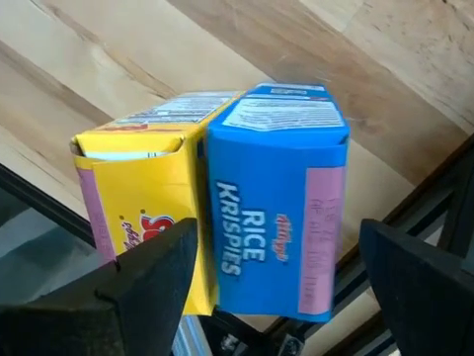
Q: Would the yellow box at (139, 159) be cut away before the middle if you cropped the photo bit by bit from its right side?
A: no
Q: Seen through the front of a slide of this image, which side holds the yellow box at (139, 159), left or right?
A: left
